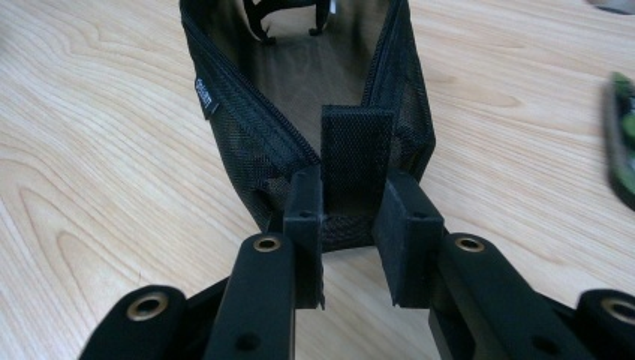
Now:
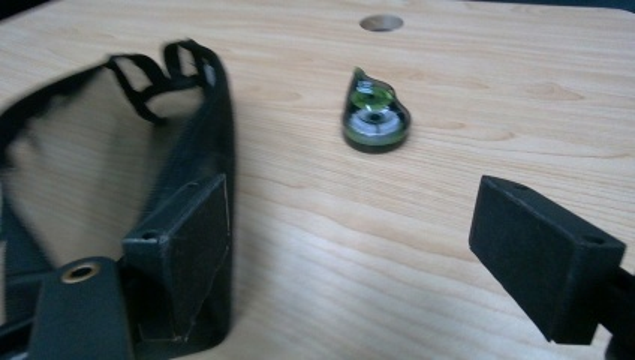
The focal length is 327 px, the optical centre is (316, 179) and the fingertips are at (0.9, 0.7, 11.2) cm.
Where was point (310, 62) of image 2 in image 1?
[521, 49]
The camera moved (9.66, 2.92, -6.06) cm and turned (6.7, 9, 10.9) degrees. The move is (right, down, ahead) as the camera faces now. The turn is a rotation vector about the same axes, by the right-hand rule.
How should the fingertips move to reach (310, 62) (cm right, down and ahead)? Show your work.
Same point in image 1: (521, 49)
Lens distortion: small
Corrected for the turn = (521, 49) rotated by (-6.7, -9, -10.9) degrees = (428, 72)
Shift in x = 428 - 310 = 118 px
Pixels from centre = 428 - 316 = 112 px
Depth = (focal length · move right - pixels from centre · move ahead) / shift = (327 · 9.66 - 112 · (-6.06)) / 118 = (3158.82 - (-678.72)) / 118 = 3837.54 / 118 = 32.5 cm
Right of the camera = (x - centre x) · depth / focal length = (310 - 316) · 32.5 / 327 = -0.6 cm
Down from the camera = (y - centre y) · depth / focal length = (62 - 179) · 32.5 / 327 = -11.6 cm
From the fingertips = (right, down, depth) - fingertips = (-0.6, -11.6, 32.5) - (0.9, 0.7, 11.2) = (-1.5, -12.3, 21.3) cm
Would the fingertips close on that exact spot? no
